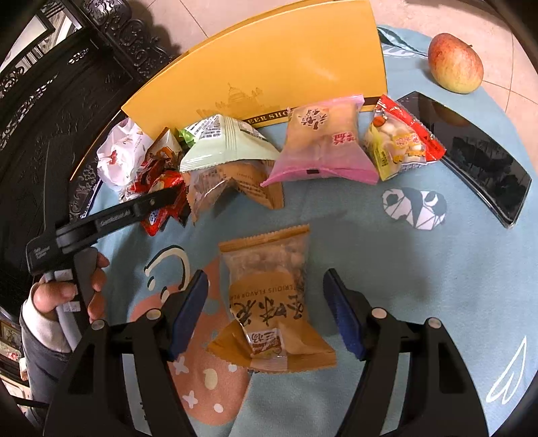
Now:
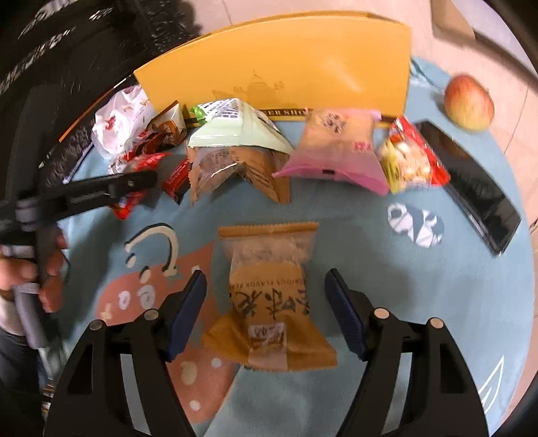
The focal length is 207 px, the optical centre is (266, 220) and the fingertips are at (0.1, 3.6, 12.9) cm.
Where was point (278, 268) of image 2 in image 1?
[271, 276]
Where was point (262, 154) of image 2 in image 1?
[249, 166]
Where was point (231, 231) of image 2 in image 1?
[230, 245]
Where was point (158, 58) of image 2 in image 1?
[143, 88]
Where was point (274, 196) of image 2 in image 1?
[268, 203]
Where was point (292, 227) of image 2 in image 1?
[284, 233]
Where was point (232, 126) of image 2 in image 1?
[216, 145]
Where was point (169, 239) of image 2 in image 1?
[181, 259]
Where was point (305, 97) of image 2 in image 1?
[285, 97]
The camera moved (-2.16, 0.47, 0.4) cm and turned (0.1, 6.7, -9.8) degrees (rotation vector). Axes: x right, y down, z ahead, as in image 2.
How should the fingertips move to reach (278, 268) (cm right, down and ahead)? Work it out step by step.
In image 1: (271, 276)
Lens distortion: small
Corrected for the turn = (271, 276) rotated by (-0.1, -6.7, 9.8) degrees = (237, 275)
Parallax in x = 237 - 278 = -41 px
Pixels from centre = 237 - 266 = -29 px
Depth = (focal length * move right - pixels from centre * move ahead) / parallax = (207 * (-2.16) - (-29) * 0.4) / (-41) = (-447.12 - (-11.6)) / (-41) = -435.52 / (-41) = 10.6 cm
Right of the camera = (x - centre x) * depth / focal length = (278 - 266) * 10.6 / 207 = 0.6 cm
Down from the camera = (y - centre y) * depth / focal length = (268 - 220) * 10.6 / 207 = 2.5 cm
Offset = (right, down, depth) - fingertips = (0.6, 2.5, 10.6) - (0.1, 3.6, 12.9) = (0.5, -1.1, -2.3) cm
If I closed now, would that point be between the fingertips? maybe
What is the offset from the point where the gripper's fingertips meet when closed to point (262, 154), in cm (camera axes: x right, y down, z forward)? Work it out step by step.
In image 1: (249, 166)
Lens distortion: small
Corrected for the turn = (249, 166) rotated by (-0.1, -6.7, 9.8) degrees = (234, 161)
Parallax in x = 234 - 262 = -28 px
Pixels from centre = 234 - 266 = -32 px
Depth = (focal length * move right - pixels from centre * move ahead) / parallax = (207 * (-2.16) - (-32) * 0.4) / (-28) = (-447.12 - (-12.8)) / (-28) = -434.32 / (-28) = 15.5 cm
Right of the camera ≈ -0.3 cm
Down from the camera ≈ -5.1 cm
Offset = (right, down, depth) - fingertips = (-0.3, -5.1, 15.5) - (0.1, 3.6, 12.9) = (-0.4, -8.7, 2.6) cm
If I closed now, would that point be between the fingertips? no
